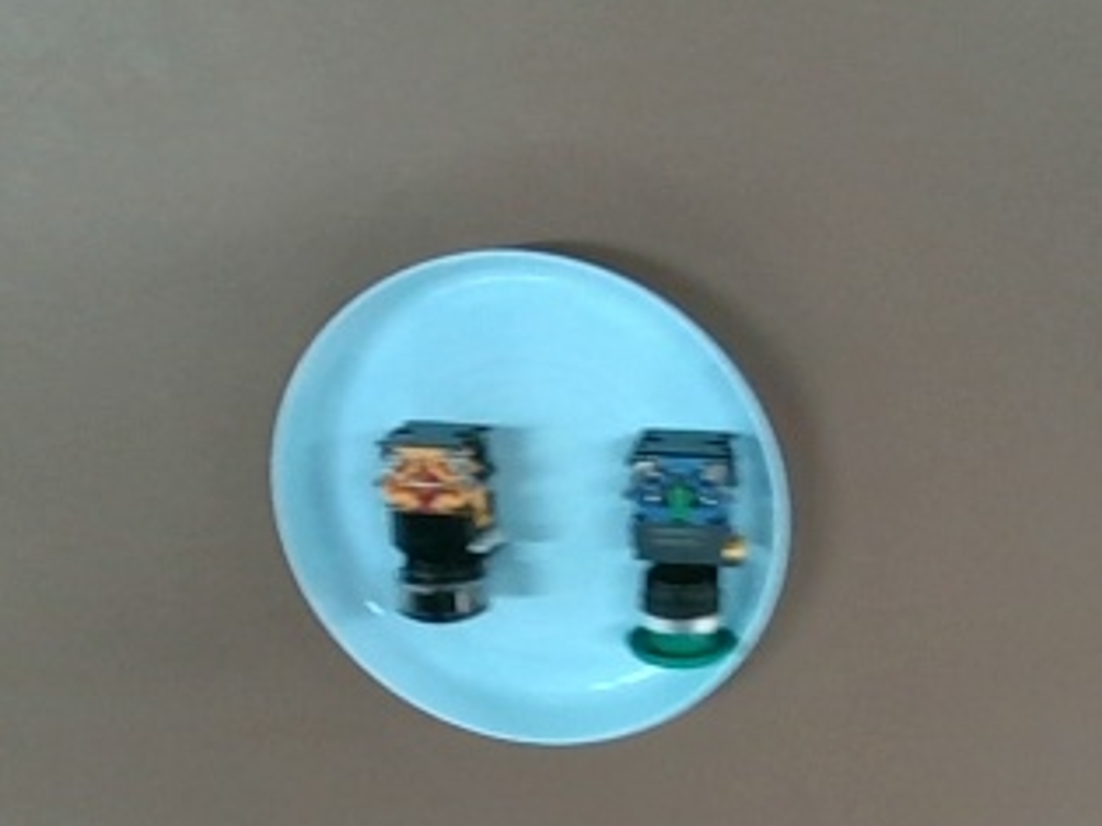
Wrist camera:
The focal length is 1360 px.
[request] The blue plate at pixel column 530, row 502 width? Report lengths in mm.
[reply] About 188 millimeters
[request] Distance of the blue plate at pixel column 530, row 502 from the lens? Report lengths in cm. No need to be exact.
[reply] About 49 centimeters
